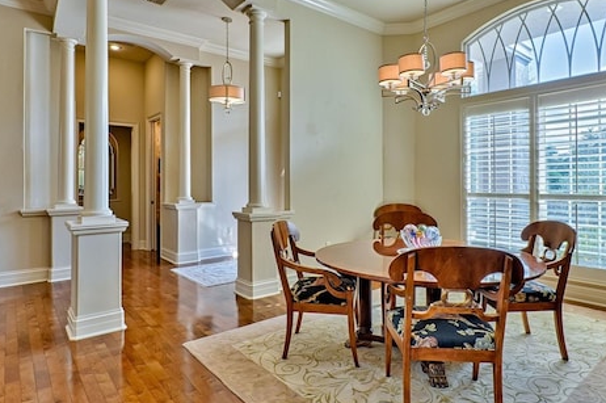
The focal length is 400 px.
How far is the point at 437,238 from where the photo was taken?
2777 mm

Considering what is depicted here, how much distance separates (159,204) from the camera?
691 centimetres

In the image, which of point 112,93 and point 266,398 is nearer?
point 266,398

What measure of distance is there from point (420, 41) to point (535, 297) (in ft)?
12.7

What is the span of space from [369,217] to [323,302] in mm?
2795

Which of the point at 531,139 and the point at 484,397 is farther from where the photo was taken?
the point at 531,139

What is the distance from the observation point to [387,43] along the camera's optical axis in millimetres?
5389

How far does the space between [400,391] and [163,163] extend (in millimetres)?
5218

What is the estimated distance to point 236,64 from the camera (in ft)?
21.4

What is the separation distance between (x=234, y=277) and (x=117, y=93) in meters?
4.09

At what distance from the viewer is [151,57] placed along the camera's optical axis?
6.74m

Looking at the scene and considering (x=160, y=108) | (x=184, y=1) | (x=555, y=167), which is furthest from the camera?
(x=160, y=108)

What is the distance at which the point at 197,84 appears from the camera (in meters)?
6.41

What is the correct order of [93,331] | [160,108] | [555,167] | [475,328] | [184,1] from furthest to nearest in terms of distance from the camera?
[160,108] > [184,1] > [555,167] > [93,331] > [475,328]

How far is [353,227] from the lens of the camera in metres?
5.17

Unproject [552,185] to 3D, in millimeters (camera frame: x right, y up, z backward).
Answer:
(2573, 167, -3989)

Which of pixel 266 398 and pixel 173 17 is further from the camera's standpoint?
pixel 173 17

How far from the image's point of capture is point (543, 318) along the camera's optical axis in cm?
342

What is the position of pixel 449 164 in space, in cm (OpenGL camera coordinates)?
(185, 47, -493)

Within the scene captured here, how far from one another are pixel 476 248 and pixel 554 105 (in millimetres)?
3008

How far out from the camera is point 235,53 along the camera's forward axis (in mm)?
6410

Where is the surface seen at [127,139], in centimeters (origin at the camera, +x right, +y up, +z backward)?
(-350, 125, -803)

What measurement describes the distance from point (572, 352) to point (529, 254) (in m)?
0.70
